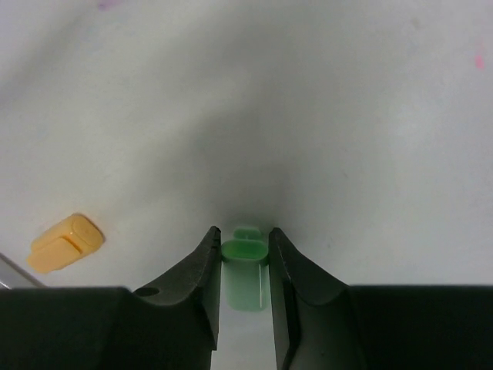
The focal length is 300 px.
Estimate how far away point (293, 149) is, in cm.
12.5
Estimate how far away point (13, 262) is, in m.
0.204
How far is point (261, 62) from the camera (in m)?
0.110
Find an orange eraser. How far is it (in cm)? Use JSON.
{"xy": [65, 243], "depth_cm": 15.9}
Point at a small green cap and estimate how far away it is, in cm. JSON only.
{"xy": [246, 281], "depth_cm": 14.5}
